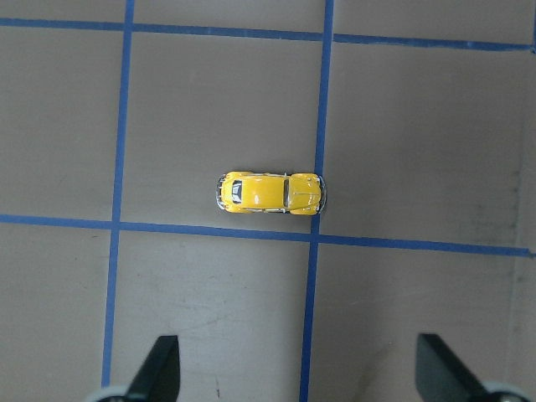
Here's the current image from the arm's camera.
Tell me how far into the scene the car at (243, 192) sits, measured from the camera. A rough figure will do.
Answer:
429 mm
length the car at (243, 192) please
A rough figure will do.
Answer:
128 mm
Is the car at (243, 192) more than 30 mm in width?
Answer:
Yes
